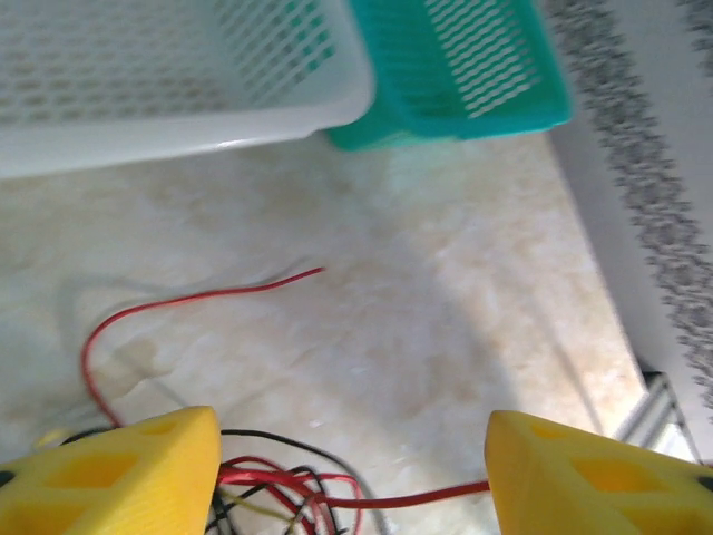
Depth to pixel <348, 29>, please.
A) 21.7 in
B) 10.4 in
B)
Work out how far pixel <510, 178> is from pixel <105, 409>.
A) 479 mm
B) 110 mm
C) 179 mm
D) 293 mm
A)
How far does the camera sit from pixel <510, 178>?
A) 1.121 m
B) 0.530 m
B)
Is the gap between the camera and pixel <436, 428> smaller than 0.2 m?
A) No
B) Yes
A)
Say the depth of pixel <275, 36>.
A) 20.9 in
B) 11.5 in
B)
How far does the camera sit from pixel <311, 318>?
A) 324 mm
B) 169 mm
A)
